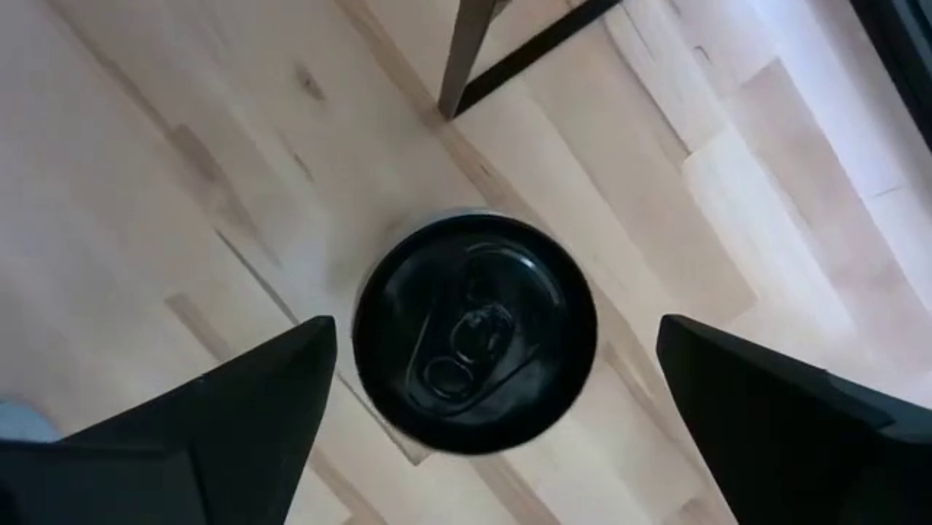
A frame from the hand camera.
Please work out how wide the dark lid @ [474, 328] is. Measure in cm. 5.3cm
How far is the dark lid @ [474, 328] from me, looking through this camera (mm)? 104mm
